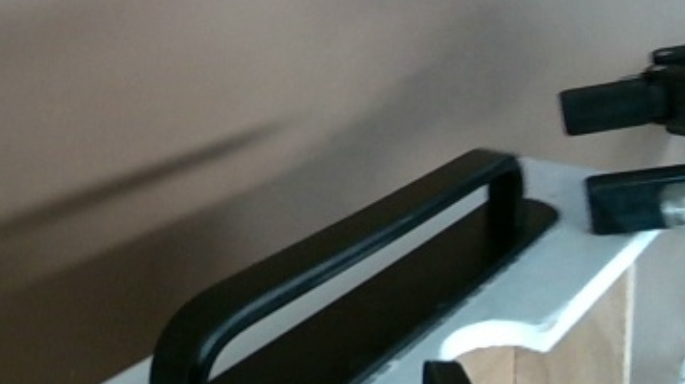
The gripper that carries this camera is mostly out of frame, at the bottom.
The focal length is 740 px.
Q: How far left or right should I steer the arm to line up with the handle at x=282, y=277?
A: 1.8 centimetres to the right.
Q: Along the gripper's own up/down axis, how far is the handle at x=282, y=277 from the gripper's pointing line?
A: 1.6 centimetres up.
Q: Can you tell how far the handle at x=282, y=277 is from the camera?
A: 18.2 centimetres.
